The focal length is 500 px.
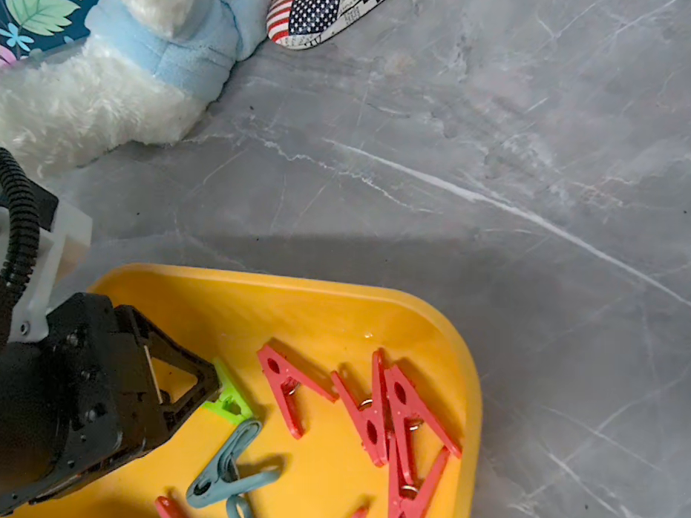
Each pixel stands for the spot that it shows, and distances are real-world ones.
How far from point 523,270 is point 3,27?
0.58 m

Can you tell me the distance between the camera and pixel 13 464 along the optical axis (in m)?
0.16

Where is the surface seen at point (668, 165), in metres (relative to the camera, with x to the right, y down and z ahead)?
(0.170, -0.044, 0.269)

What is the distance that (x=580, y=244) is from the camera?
26.8 cm

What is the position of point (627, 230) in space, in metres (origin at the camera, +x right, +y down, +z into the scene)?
(0.147, -0.012, 0.262)

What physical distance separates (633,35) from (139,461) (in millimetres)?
384

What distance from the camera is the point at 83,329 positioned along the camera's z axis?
193mm

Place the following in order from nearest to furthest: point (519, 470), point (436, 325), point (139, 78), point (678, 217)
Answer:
point (436, 325), point (519, 470), point (678, 217), point (139, 78)

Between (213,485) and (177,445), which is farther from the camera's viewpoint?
(177,445)

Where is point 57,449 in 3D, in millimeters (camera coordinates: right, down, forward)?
(-104, 65, 174)

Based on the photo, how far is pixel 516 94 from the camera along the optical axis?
12.55 inches

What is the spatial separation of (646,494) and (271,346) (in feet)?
0.66

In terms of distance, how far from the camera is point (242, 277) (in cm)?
25.8

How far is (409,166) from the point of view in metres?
0.33

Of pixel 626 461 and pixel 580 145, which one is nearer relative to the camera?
pixel 626 461

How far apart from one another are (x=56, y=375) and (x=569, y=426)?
0.735 ft

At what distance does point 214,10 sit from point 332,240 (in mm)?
166

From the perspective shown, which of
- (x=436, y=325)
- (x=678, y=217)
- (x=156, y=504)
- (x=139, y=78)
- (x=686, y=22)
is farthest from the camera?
(x=139, y=78)

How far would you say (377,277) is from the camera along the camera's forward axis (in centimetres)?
30.2

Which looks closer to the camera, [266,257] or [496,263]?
[496,263]

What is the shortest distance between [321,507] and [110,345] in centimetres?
13.5

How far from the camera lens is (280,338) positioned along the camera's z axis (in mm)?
294

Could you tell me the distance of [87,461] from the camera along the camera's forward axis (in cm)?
17.6
